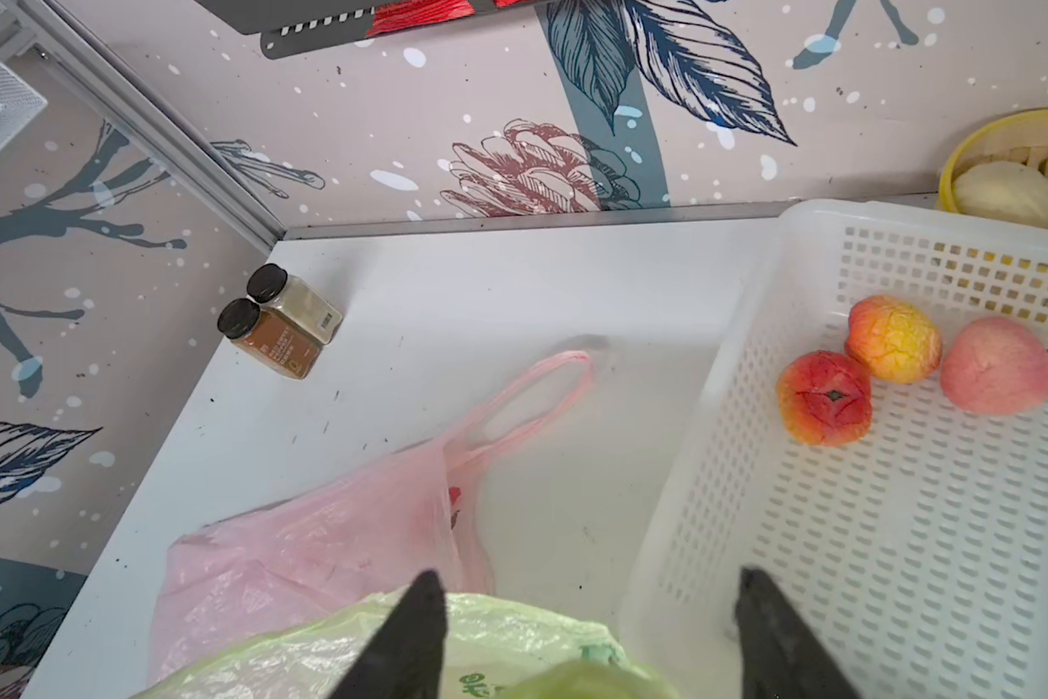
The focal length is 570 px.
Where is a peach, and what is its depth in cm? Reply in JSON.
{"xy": [827, 407], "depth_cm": 40.8}
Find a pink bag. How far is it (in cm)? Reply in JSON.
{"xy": [287, 561], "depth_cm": 52.3}
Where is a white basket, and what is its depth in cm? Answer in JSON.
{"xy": [996, 561], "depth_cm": 37.9}
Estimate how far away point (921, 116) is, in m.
0.535
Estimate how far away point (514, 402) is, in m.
0.572
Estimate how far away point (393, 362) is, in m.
0.649
